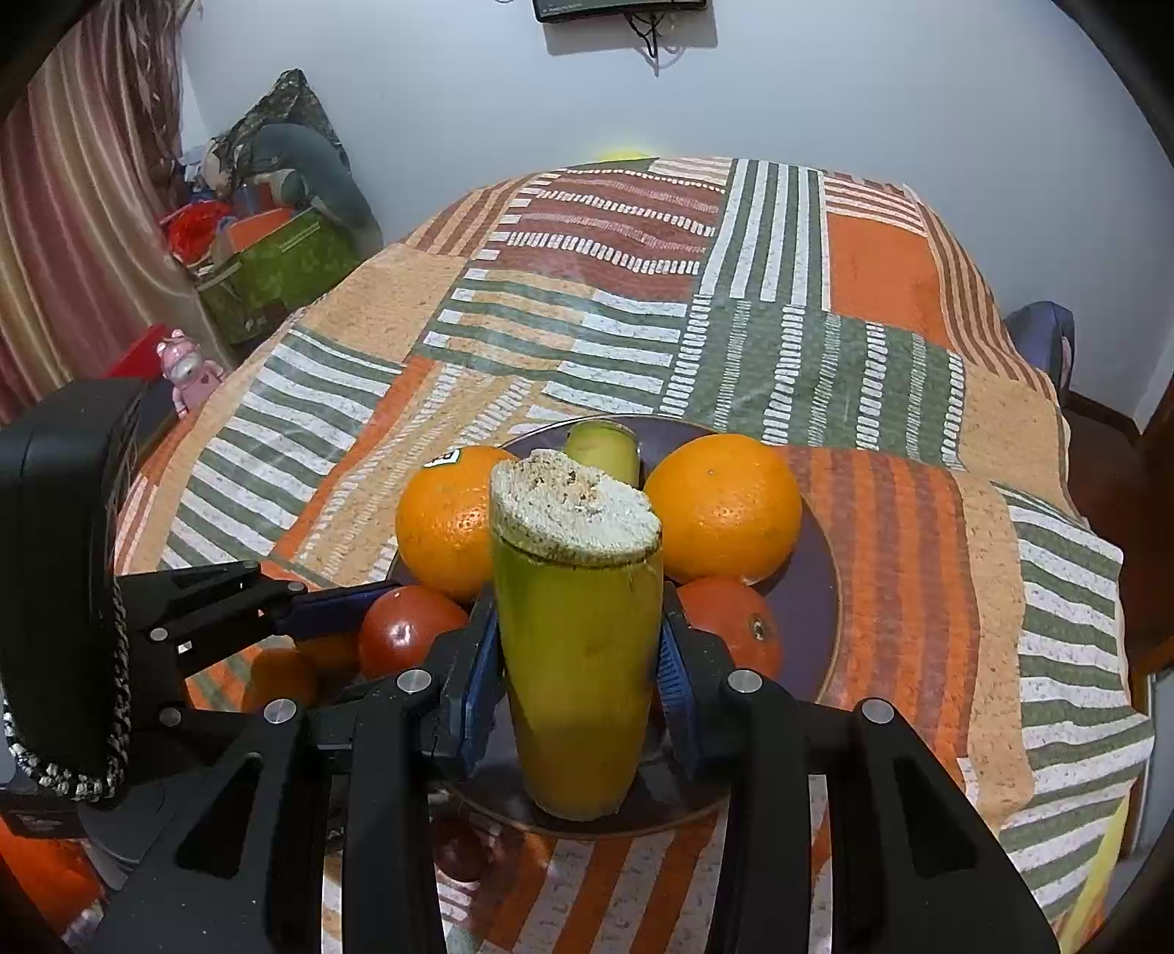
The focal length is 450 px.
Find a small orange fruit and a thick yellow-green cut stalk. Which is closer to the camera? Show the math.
Small orange fruit: at (284, 675), depth ≈ 15.8 cm
Thick yellow-green cut stalk: at (581, 660), depth ≈ 8.5 cm
Depths: 8.5 < 15.8
Answer: thick yellow-green cut stalk
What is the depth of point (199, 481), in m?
0.261
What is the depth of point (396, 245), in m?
0.369
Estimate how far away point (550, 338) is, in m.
0.335
